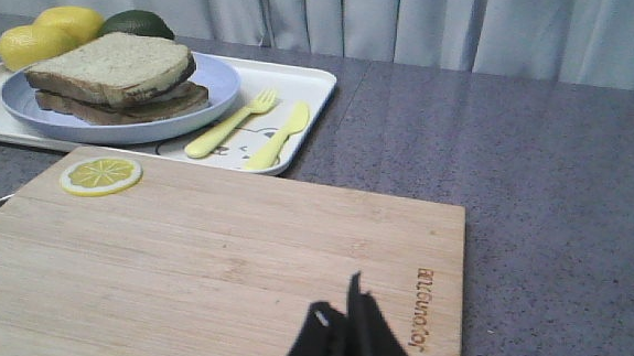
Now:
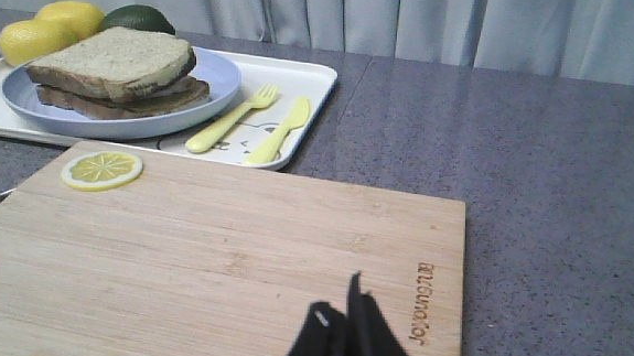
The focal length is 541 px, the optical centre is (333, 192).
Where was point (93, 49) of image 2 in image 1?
[92, 54]
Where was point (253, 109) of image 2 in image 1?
[252, 114]
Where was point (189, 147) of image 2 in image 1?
[188, 152]
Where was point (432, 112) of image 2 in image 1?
[432, 117]
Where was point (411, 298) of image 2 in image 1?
[411, 304]
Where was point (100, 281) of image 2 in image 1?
[99, 288]
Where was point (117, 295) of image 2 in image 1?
[115, 302]
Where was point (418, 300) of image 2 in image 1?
[417, 306]
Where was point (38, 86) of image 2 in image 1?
[37, 91]
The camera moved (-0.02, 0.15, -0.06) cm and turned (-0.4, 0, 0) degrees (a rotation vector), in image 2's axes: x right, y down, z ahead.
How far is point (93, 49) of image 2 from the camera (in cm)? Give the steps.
In image 1: (92, 54)
Lens distortion: small
Without the rotation = (92, 54) rotated by (0.4, 0, 0) degrees = (92, 50)
Shift in x = 92 − 93 = -1 px, too small to triangulate
Estimated depth ≈ 54.2 cm
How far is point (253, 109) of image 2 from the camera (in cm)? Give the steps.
In image 1: (252, 114)
Lens distortion: small
Without the rotation = (252, 114) rotated by (0.4, 0, 0) degrees = (252, 110)
Shift in x = 252 − 253 = -1 px, too small to triangulate
Estimated depth ≈ 57.8 cm
